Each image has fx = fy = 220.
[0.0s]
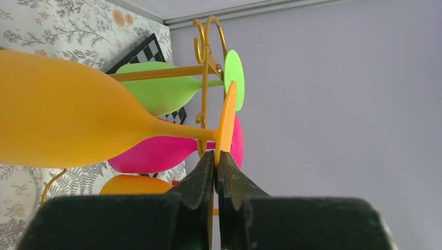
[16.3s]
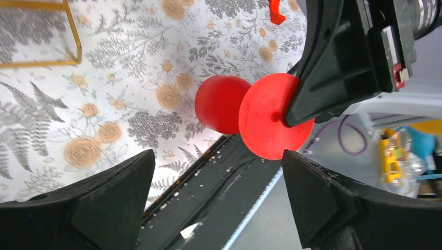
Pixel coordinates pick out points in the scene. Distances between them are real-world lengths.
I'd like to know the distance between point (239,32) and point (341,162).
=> 40.3 centimetres
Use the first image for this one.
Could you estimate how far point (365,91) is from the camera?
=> 66.8 centimetres
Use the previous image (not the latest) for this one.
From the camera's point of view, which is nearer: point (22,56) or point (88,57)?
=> point (22,56)
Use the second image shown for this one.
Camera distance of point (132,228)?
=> 11.1 centimetres
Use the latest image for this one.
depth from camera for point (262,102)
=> 18.7 centimetres
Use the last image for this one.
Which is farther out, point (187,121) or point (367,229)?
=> point (187,121)
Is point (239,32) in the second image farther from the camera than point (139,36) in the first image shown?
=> no
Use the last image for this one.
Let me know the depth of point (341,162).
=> 56.4 centimetres
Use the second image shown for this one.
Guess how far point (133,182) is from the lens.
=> 11.3 centimetres
